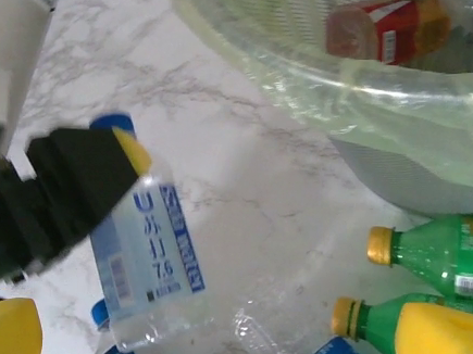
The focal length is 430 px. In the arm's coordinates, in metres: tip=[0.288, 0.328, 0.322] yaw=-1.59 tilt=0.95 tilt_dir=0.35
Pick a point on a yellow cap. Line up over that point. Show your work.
Yellow cap: pixel (380, 242)
Where the gripper would land: (381, 345)
Error right in the picture: about 0.010 m
Error up in the picture: about 0.073 m
Picture right, in the arm's axes = (cos(yaw), sin(yaw)) = (cos(-1.59), sin(-1.59)) = (-0.019, -1.000)
Picture up, in the arm's axes = (-sin(yaw), cos(yaw)) = (1.000, -0.019)
Move = error right * picture right + error up * picture up = 0.010 * (-0.019, -1.000) + 0.073 * (1.000, -0.019) = (0.073, -0.011) m
Goal = tip + move = (0.288, 0.328) + (0.073, -0.011) = (0.361, 0.317) m
Distance to move = sqrt(0.073^2 + (-0.011)^2) = 0.074 m
Lined up before moving (within 0.02 m)? 0.074 >= 0.02, so no
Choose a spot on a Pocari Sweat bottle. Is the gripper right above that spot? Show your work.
Pocari Sweat bottle: pixel (152, 282)
Where the gripper would land: (381, 345)
Error right in the picture: about -0.112 m
Error up in the picture: about 0.034 m
Picture right, in the arm's axes = (cos(yaw), sin(yaw)) = (cos(-1.59), sin(-1.59)) = (-0.019, -1.000)
Picture up, in the arm's axes = (-sin(yaw), cos(yaw)) = (1.000, -0.019)
Move = error right * picture right + error up * picture up = -0.112 * (-0.019, -1.000) + 0.034 * (1.000, -0.019) = (0.036, 0.111) m
Goal = tip + move = (0.288, 0.328) + (0.036, 0.111) = (0.324, 0.439) m
Distance to move = sqrt(0.036^2 + 0.111^2) = 0.117 m
Lined up (within 0.02 m)? 0.117 >= 0.02, so no
